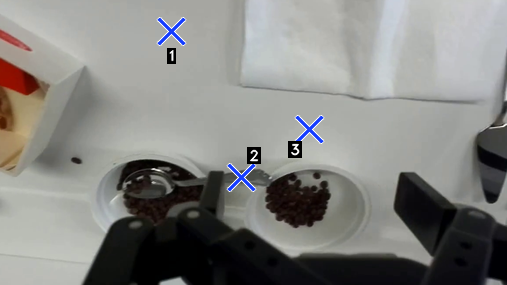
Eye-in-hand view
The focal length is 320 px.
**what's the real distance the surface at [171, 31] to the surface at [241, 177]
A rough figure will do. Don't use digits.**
One hundred sixty-eight millimetres

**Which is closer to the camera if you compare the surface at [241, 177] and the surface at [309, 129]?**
The surface at [241, 177]

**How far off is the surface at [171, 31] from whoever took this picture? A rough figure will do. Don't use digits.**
Three hundred thirty-five millimetres

